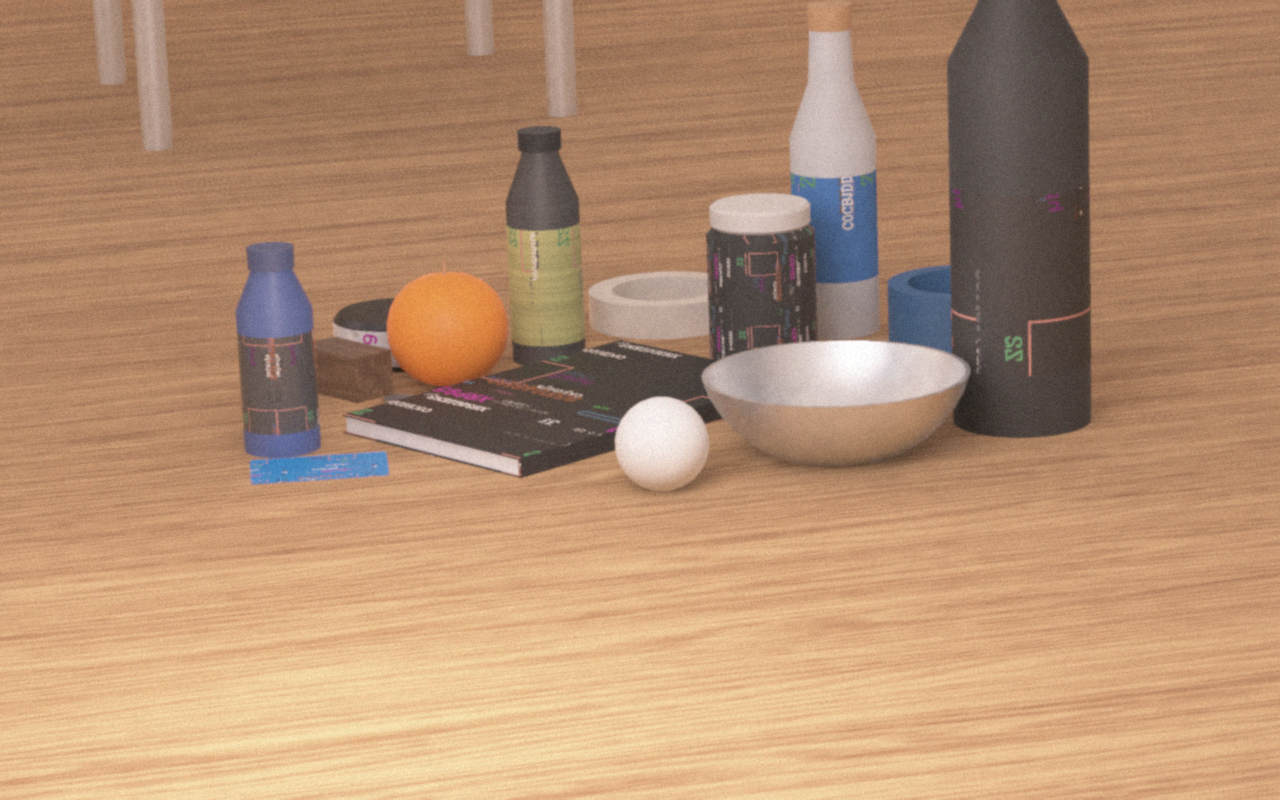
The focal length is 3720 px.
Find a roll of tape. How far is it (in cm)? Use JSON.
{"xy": [651, 305], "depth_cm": 261.6}
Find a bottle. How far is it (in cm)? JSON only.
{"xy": [544, 252], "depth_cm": 253.3}
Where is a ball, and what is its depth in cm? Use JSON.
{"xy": [662, 444], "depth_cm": 221.6}
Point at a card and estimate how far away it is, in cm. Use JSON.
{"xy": [319, 467], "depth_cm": 232.6}
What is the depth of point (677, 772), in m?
1.780
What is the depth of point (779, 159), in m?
3.234
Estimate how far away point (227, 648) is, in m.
1.989
